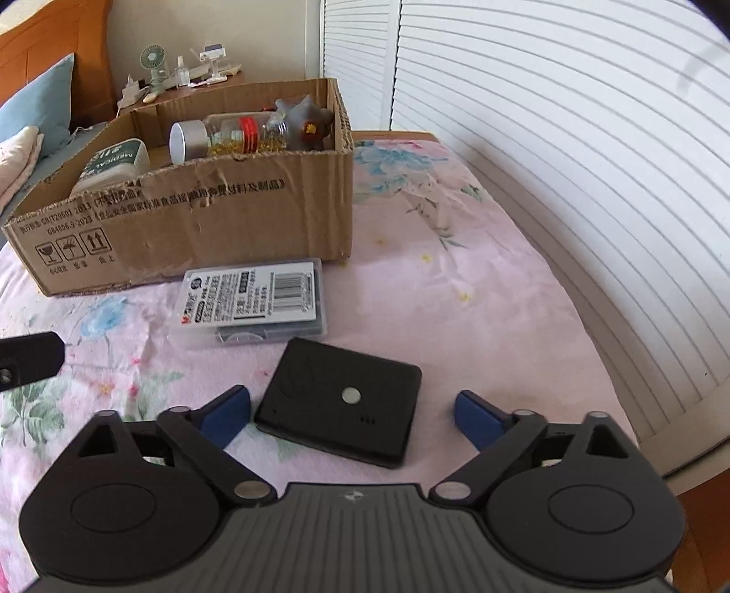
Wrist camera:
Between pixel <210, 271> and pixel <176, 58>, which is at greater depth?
pixel <176, 58>
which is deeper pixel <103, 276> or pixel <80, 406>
pixel <103, 276>
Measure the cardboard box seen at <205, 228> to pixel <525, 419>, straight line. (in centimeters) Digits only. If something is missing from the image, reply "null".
17.8
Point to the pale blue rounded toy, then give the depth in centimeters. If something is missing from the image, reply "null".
null
